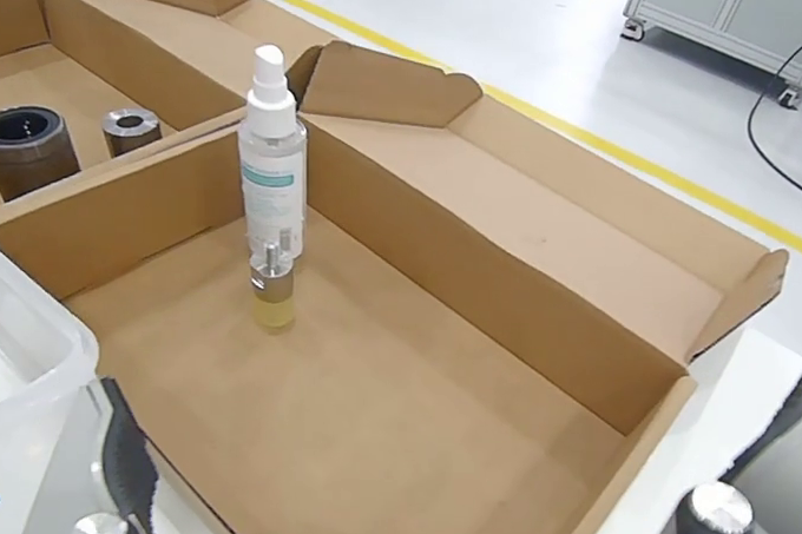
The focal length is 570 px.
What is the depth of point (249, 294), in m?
0.373
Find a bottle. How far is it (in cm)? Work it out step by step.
Position in the image: (270, 156)
Endpoints: (272, 45), (272, 243)
Size in pixels = 243 − 45 = 198 px
Actual size ≈ 11.0 cm
Distance = focal length × actual size / size in pixels = 570 × 11.0 / 198 = 31.7 cm
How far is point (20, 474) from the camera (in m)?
0.221
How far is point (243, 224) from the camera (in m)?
0.414
